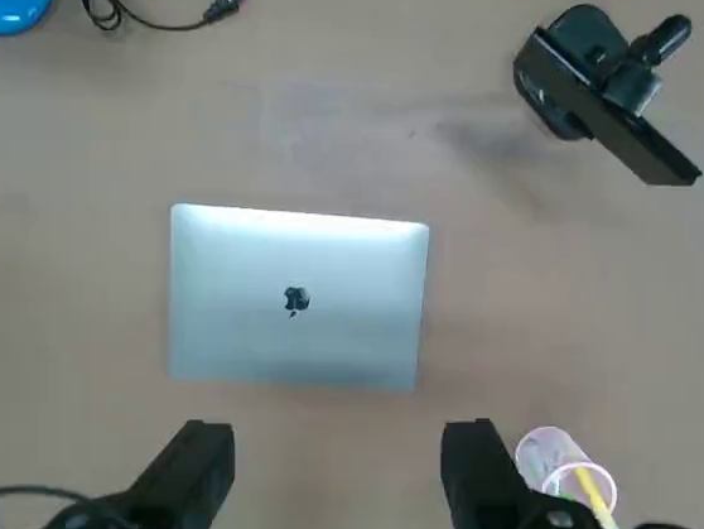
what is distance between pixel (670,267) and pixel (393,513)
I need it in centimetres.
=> Around 48.0 cm.
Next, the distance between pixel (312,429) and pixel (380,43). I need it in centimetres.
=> Around 47.7 cm.
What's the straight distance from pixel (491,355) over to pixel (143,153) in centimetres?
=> Around 48.8 cm.
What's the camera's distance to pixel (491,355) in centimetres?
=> Around 61.1 cm.
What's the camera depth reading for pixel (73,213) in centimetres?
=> Around 58.9 cm.
